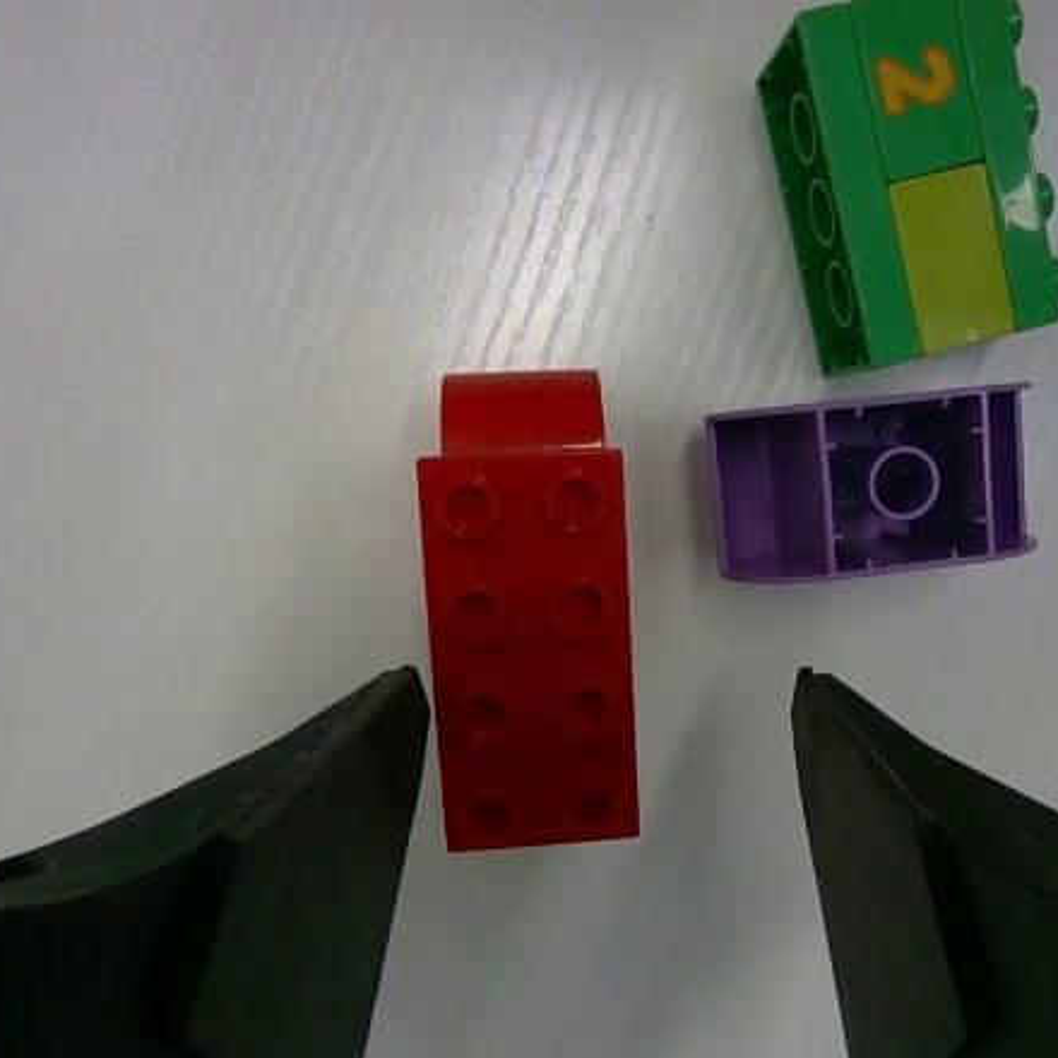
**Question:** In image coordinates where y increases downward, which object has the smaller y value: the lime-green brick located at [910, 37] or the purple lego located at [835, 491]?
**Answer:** the lime-green brick

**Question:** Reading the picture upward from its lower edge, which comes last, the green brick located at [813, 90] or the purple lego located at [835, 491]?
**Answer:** the green brick

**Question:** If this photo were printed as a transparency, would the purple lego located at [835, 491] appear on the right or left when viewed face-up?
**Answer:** right

